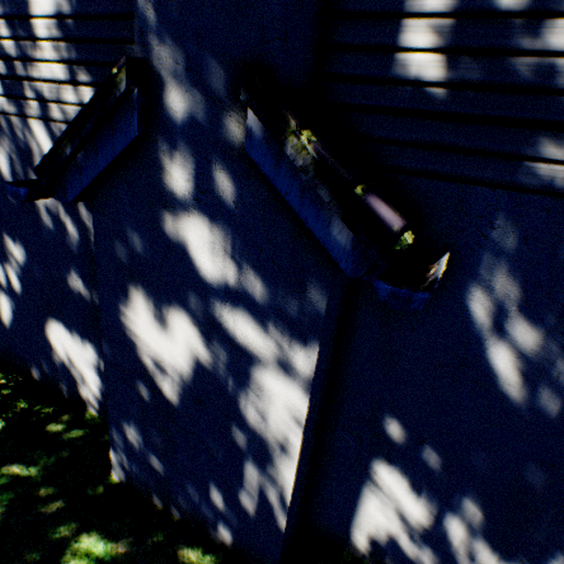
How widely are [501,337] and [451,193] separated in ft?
3.24

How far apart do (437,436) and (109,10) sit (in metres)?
4.19

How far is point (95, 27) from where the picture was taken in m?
3.32

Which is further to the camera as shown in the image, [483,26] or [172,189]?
[172,189]

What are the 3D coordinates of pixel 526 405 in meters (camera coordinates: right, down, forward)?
(1.61, 0.83, 2.81)

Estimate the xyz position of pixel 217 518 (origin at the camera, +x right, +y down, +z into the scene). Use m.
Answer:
(-0.61, 2.22, 3.66)

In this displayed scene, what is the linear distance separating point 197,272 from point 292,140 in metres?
1.20

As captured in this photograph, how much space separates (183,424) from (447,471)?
2173 millimetres

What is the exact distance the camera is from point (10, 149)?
4217mm

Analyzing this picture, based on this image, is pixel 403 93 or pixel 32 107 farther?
pixel 32 107

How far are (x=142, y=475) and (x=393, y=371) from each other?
2750 mm

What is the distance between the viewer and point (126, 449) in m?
3.96

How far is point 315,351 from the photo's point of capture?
2662mm

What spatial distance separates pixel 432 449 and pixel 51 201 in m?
4.33

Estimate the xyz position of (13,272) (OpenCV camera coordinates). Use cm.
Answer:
(-342, -11, 490)

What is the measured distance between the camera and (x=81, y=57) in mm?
3473

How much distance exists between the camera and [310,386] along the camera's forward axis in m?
2.76

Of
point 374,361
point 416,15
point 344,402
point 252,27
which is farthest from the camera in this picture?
point 344,402

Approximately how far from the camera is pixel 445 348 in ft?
9.59

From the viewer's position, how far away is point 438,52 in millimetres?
2438

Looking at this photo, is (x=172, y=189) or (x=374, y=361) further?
(x=374, y=361)

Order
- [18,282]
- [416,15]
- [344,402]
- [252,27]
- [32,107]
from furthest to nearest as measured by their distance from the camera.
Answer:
1. [18,282]
2. [32,107]
3. [344,402]
4. [416,15]
5. [252,27]

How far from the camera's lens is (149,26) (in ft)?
8.08
